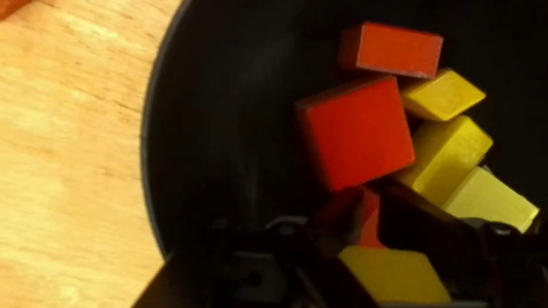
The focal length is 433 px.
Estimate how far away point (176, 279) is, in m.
0.100
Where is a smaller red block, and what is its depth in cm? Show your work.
Pixel: (398, 51)
Edges: (340, 42), (439, 56)
Apparent size = √((439 − 340)² + (56 − 42)²) = 100 px
Actual size ≈ 3.8 cm
Depth = focal length × actual size / apparent size = 433 × 3.8 / 100 = 16.5 cm
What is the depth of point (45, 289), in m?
0.194
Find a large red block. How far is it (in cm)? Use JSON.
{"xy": [357, 130], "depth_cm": 16.0}
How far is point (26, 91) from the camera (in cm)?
17.5
